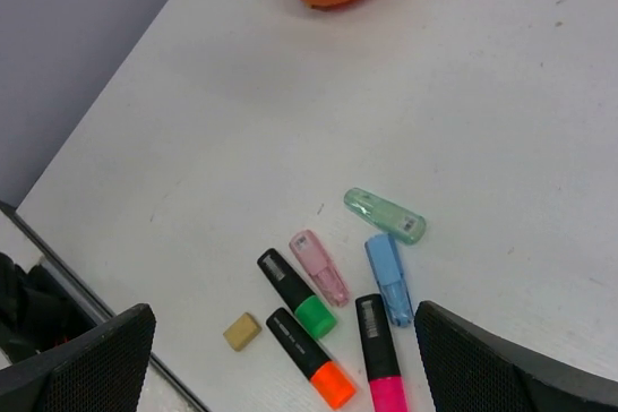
What's the actual width across the green-ended highlighter at pixel x=394, y=220? No need to be exact.
roughly 25 millimeters
I'd like the distance from the camera to the green highlighter at pixel x=303, y=302. No need to be exact.
Looks like 407 millimeters.
Do you know how wide the green highlighter at pixel x=303, y=302 is? No need to be exact.
Around 25 millimeters, I'd say.
Would you mind estimating how wide the pink-ended highlighter at pixel x=306, y=246 is? No need to be exact.
Just about 25 millimeters.
What is the depth value of the pink-ended highlighter at pixel x=306, y=246? No need to be exact.
I'd say 429 millimeters.
Estimate the camera's range to the small tan eraser at pixel x=246, y=327. No need to be exact.
Roughly 427 millimeters.
